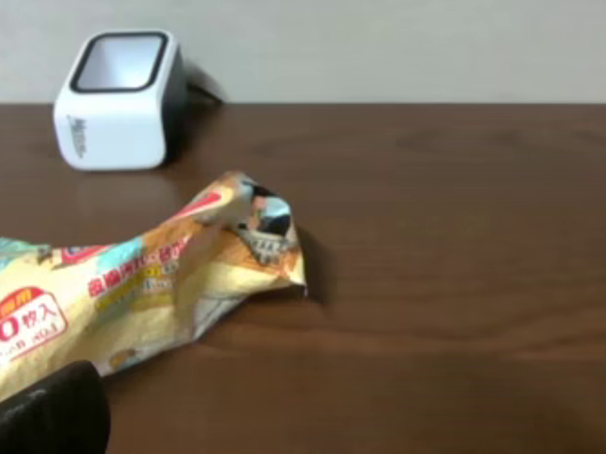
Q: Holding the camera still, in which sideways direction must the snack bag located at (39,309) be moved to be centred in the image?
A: right
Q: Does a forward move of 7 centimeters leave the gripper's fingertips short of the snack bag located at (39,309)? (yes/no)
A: Yes
